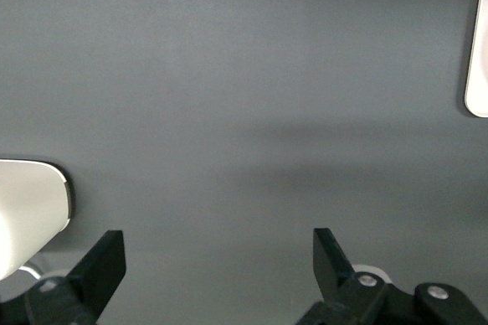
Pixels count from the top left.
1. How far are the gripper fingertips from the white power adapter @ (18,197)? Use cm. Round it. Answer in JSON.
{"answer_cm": 43}
